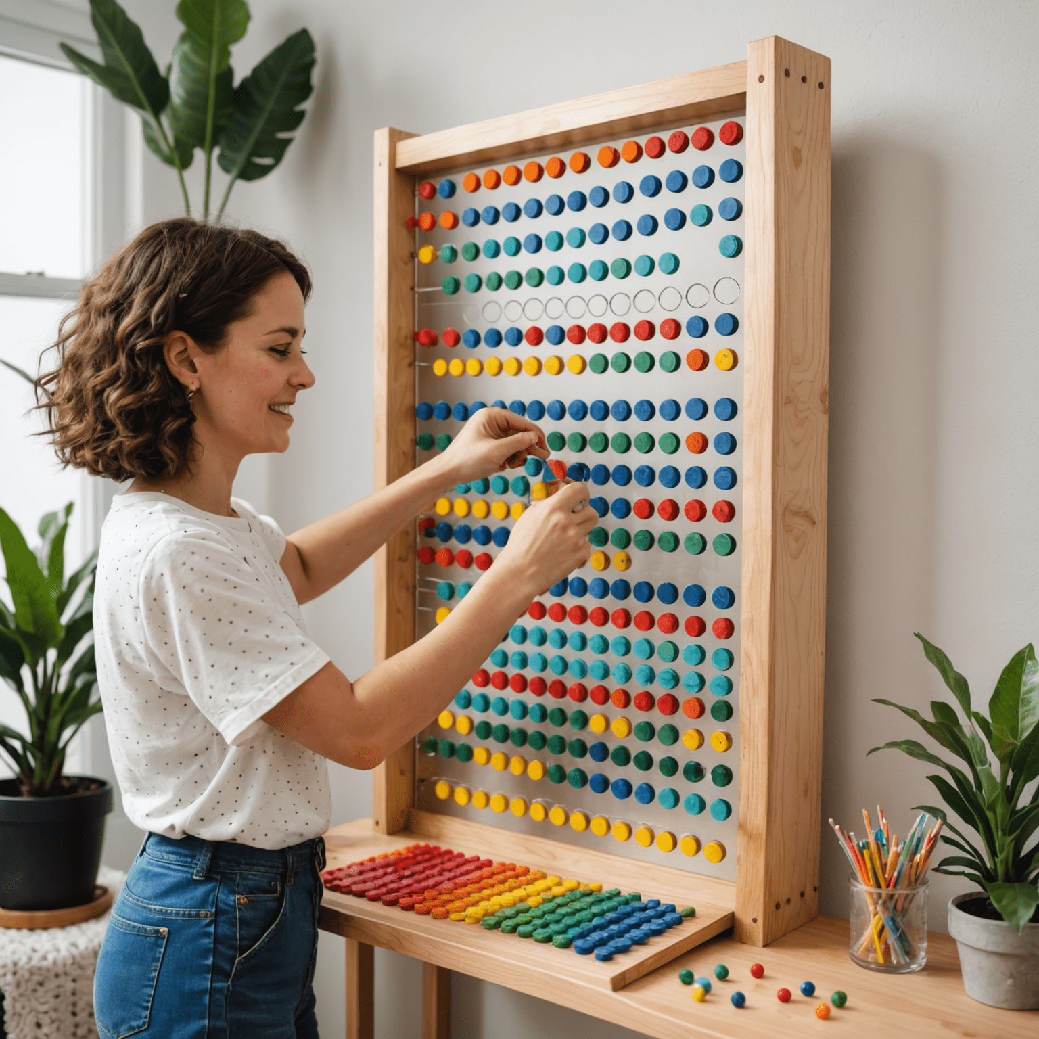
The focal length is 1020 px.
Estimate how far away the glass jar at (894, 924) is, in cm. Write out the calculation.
Endpoints: (887, 889), (887, 972)
Physical size ≈ 10.1 cm
Size in pixels = 972 − 889 = 83 px
Distance = focal length × physical size / size in pixels = 1020 × 10.1 / 83 = 124.1 cm
